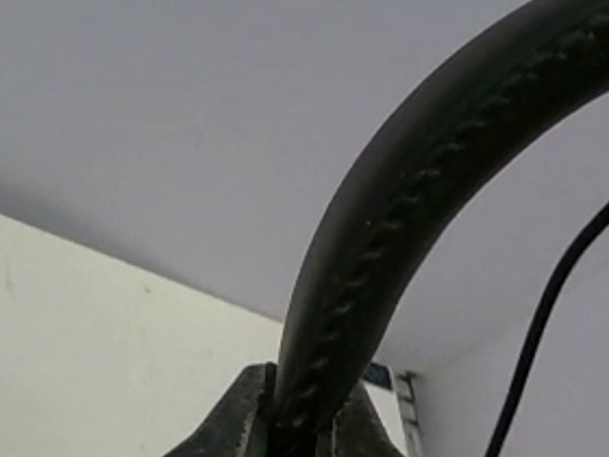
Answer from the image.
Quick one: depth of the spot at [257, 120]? The camera is 26.8 inches from the spot at [257, 120].
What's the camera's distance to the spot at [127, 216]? I'd estimate 29.4 inches.
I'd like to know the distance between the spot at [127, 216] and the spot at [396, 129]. ~25.9 inches
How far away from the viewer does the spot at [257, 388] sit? It's 5.0 inches away.
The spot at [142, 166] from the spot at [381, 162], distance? About 24.2 inches.
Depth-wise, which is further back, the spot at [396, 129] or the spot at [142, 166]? My answer is the spot at [142, 166].
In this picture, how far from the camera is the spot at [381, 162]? I'd estimate 4.2 inches.
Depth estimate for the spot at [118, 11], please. Approximately 23.5 inches.
